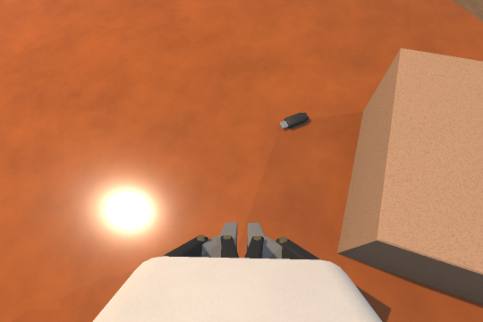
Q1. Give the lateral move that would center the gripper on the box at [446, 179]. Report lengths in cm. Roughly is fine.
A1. 12 centimeters right

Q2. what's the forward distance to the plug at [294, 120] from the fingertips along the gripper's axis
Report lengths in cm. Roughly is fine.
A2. 10 centimeters

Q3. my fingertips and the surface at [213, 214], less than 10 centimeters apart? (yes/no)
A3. yes

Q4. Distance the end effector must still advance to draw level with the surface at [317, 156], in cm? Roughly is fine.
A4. 8 centimeters

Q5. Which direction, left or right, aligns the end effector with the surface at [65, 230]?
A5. left

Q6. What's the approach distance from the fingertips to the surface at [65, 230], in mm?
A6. 60 millimeters

